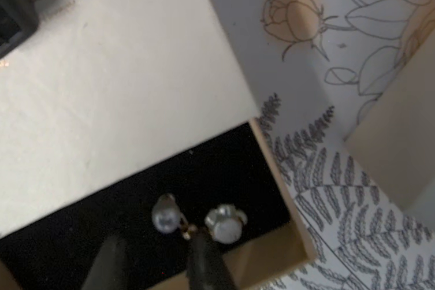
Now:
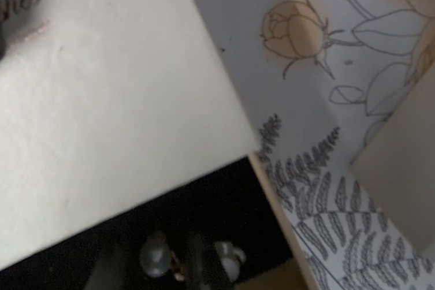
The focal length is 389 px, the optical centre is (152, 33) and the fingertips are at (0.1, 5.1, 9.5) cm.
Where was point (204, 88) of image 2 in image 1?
[211, 61]
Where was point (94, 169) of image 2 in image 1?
[113, 133]
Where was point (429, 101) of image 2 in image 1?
[415, 81]
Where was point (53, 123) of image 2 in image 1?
[77, 92]
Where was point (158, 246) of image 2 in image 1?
[168, 206]
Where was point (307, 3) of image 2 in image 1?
out of view
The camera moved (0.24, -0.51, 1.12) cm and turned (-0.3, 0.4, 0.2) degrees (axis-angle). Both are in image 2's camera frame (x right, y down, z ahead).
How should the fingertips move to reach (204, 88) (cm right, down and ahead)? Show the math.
Match in image 1: (211, 61)
Lens distortion: small
With the camera's turn undone = (211, 61) rotated by (0.3, -0.4, -0.2) degrees = (208, 59)
Shift in y = 59 - 88 = -29 px
Pixels from centre = 59 - 33 = 26 px
Depth = (focal length * move down - pixels from centre * move ahead) / shift = (389 * (-0.51) - 26 * 1.12) / (-29) = (-198.39 - 29.12) / (-29) = -227.51 / (-29) = 7.8 cm
Right of the camera = (x - centre x) * depth / focal length = (204 - 152) * 7.8 / 389 = 1.0 cm
Down from the camera = (y - centre y) * depth / focal length = (88 - 33) * 7.8 / 389 = 1.1 cm
From the fingertips = (right, down, depth) - fingertips = (1.0, 1.1, 7.8) - (0.1, 5.1, 9.5) = (0.9, -4.0, -1.7) cm
Between the fingers? no
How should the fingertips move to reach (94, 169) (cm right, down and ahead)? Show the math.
Match in image 1: (113, 133)
Lens distortion: small
With the camera's turn undone = (113, 133) rotated by (0.3, -0.4, -0.2) degrees = (111, 131)
Shift in y = 131 - 169 = -38 px
Pixels from centre = 131 - 33 = 98 px
Depth = (focal length * move down - pixels from centre * move ahead) / shift = (389 * (-0.51) - 98 * 1.12) / (-38) = (-198.39 - 109.76) / (-38) = -308.15 / (-38) = 8.1 cm
Right of the camera: about -1.2 cm
Down from the camera: about 2.6 cm
From the fingertips = (right, down, depth) - fingertips = (-1.2, 2.6, 8.1) - (0.1, 5.1, 9.5) = (-1.3, -2.5, -1.4) cm
Between the fingers? no
